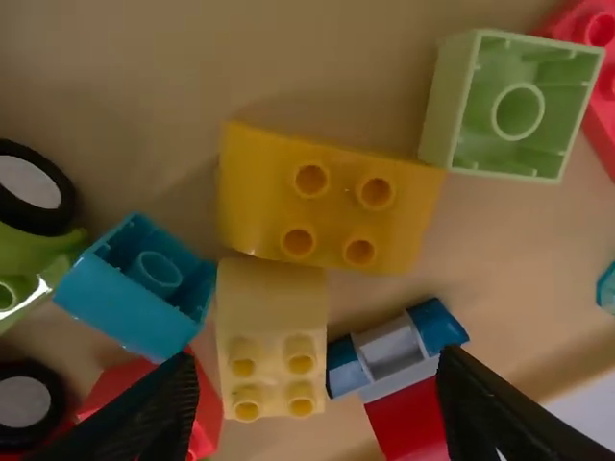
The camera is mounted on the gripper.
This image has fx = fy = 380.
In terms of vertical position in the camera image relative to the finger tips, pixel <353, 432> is further down.
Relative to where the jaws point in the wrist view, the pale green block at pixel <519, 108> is 6.0 cm up.
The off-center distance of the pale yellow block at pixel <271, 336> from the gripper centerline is 1.3 cm to the left.
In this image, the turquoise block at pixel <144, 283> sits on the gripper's left.
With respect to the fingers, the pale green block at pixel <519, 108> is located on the right.
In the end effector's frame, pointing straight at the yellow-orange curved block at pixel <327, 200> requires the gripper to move up.
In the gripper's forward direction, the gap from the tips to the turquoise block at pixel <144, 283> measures 1.0 cm.
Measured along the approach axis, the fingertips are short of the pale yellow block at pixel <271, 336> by 1.5 cm.
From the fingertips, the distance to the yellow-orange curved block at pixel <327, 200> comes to 4.3 cm.
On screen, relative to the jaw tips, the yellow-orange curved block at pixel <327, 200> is higher.
